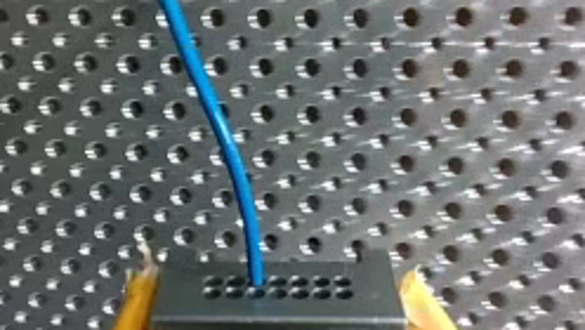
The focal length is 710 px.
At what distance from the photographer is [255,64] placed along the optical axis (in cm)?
30.3

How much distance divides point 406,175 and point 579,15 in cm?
8.9

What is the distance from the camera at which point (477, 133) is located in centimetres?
29.3

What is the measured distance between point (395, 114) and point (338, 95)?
0.03m

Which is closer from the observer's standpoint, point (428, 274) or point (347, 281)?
point (347, 281)

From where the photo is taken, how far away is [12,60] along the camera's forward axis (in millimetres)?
319

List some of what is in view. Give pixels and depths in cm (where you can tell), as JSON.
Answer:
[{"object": "blue cable", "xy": [201, 81]}, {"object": "grey connector", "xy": [277, 305], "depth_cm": 12.2}]

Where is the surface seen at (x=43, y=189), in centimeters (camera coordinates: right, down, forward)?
(-11.9, 1.2, 33.5)

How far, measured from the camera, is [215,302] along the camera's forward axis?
123mm

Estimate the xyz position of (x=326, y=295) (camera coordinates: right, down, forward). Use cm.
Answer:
(0.6, 2.3, 12.5)

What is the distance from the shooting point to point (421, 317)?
12.8 cm

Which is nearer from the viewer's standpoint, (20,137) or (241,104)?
(241,104)

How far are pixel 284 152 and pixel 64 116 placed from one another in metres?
0.10

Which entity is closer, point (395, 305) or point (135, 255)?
point (395, 305)

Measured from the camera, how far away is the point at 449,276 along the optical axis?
0.31m

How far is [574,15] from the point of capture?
0.28 metres

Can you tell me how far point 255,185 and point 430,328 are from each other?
19.6cm

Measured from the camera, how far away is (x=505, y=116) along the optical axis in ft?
0.96
